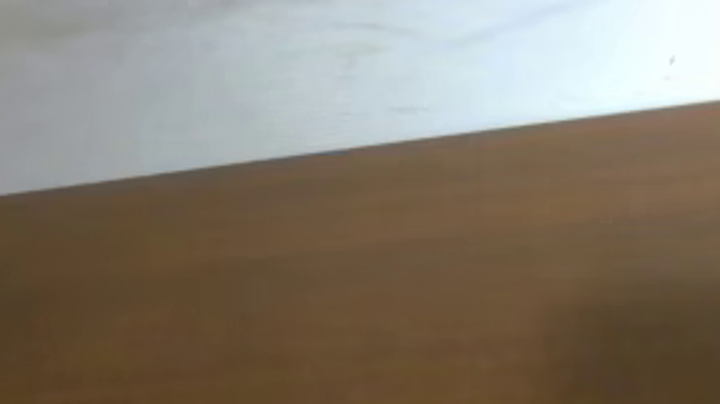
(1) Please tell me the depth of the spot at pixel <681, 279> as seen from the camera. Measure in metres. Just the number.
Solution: 0.409
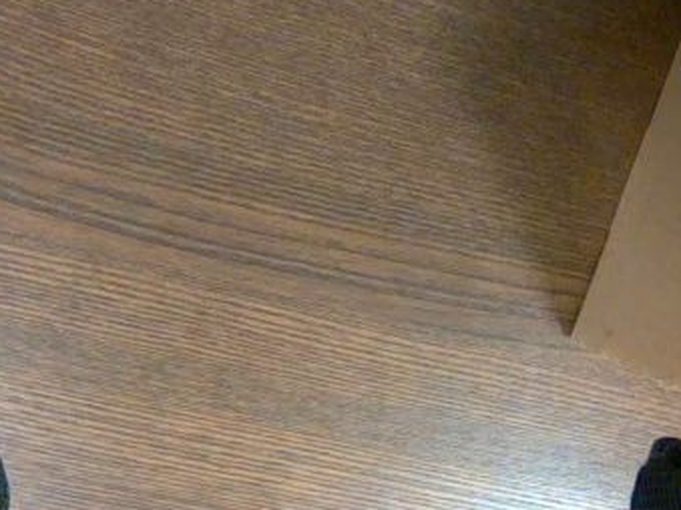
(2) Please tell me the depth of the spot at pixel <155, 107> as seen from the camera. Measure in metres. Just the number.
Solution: 0.223
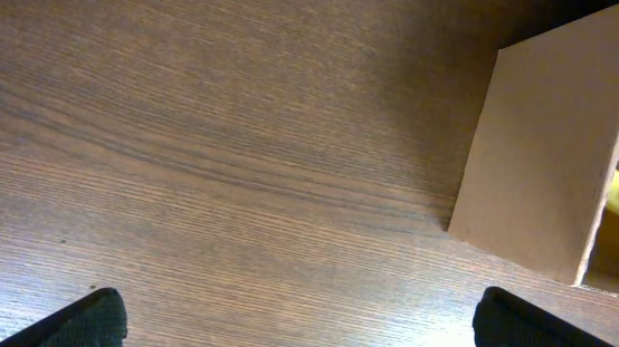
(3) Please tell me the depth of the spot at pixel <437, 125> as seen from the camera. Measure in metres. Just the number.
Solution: 0.249
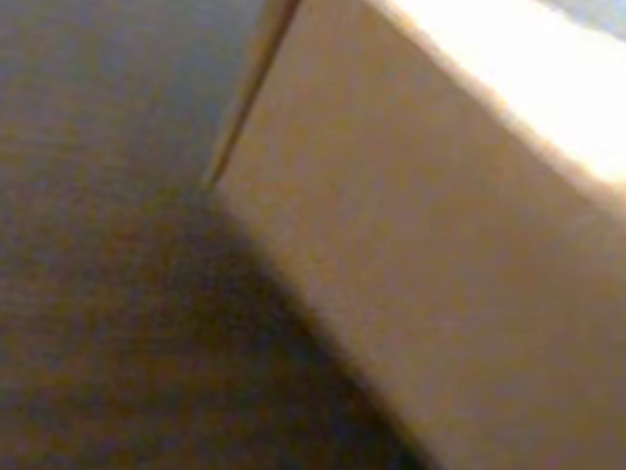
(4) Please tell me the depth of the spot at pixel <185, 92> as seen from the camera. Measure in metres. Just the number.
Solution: 0.140
